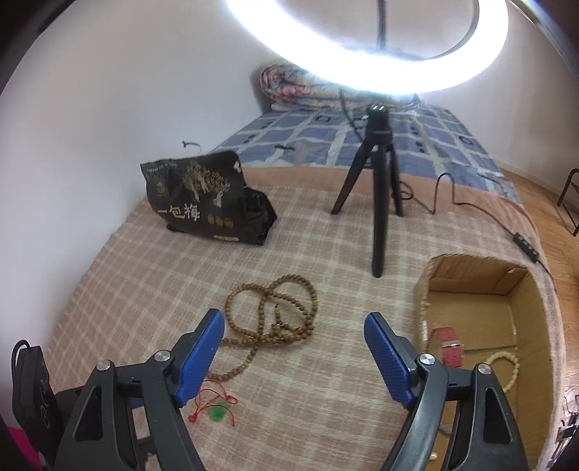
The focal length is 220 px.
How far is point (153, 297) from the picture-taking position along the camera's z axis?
29.6cm

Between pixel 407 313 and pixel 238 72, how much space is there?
1040 mm

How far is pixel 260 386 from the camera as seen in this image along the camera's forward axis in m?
0.200

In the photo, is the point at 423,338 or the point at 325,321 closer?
the point at 423,338

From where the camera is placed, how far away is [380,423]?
0.154 metres

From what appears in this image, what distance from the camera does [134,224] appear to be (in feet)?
1.460

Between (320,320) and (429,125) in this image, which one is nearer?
(320,320)

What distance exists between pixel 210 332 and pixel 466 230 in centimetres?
38.7

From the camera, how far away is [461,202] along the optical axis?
32.9 centimetres

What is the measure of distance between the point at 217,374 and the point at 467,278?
310 millimetres

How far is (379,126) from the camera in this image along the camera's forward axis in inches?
7.60

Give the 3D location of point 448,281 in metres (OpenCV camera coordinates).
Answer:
(0.189, 0.035, 0.216)

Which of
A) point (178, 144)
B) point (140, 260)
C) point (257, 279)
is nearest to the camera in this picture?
point (257, 279)

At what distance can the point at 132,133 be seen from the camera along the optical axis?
1.377 ft

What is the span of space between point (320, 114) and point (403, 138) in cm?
39.8

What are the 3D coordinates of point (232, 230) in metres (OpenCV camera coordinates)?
(-0.086, -0.031, 0.318)

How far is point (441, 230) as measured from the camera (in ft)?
0.969
